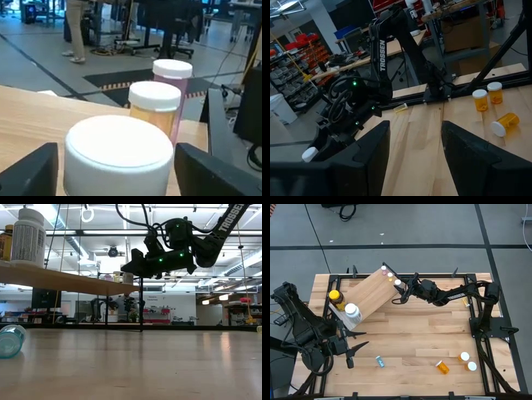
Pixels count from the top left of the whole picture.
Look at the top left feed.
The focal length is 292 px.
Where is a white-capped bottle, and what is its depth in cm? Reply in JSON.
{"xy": [117, 183], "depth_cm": 7.8}
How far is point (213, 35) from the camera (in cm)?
551.5
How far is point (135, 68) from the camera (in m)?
3.858
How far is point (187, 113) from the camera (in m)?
2.601
